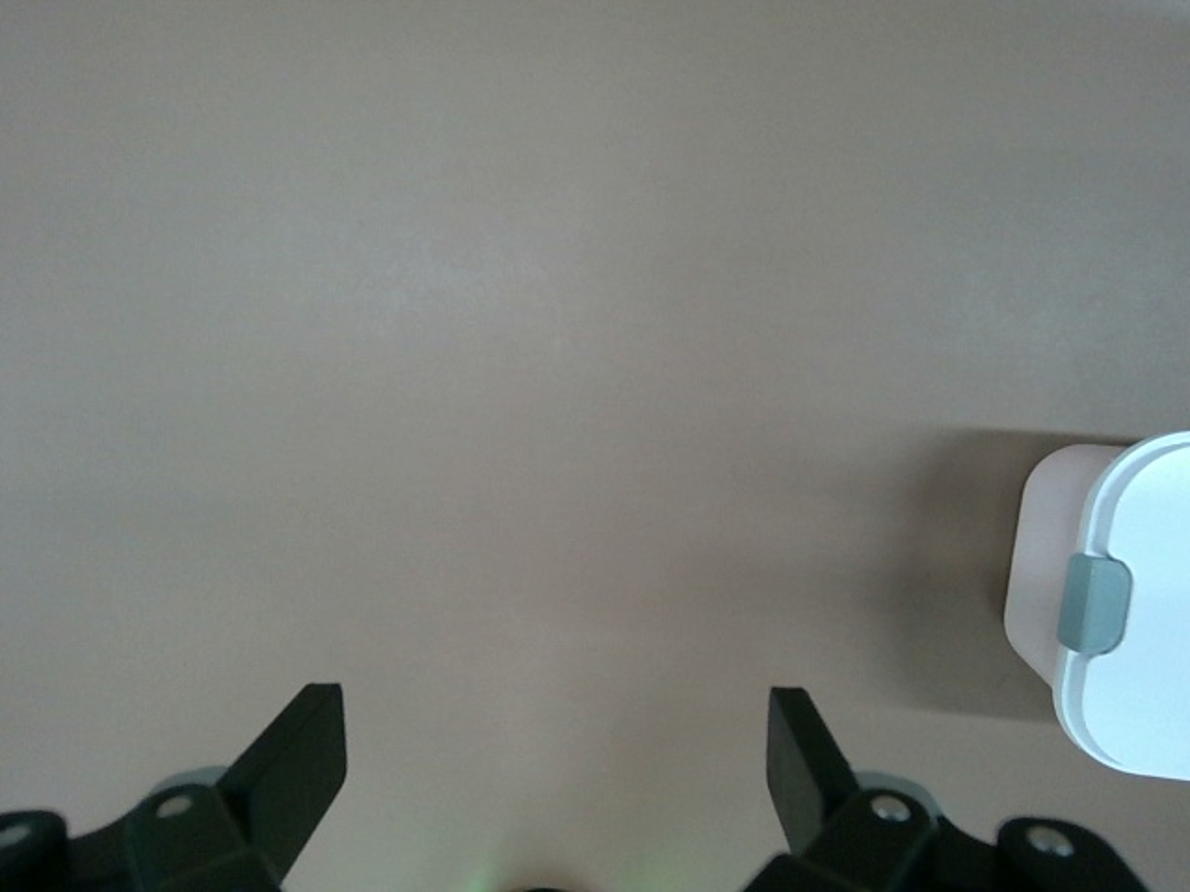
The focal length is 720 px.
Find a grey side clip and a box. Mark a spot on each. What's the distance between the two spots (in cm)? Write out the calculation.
Grey side clip: at (1092, 606), depth ≈ 46.7 cm
Box: at (1118, 632), depth ≈ 46.9 cm
Gap across the image ≈ 2.5 cm
Depth gap = 46.9 − 46.7 = 0.2 cm
Distance = √(gap across the image² + depth gap²) = √(2.5² + 0.2²) = 2.5 cm
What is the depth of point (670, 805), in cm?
67.7
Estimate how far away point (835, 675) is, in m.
0.650
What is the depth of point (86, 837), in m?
0.107
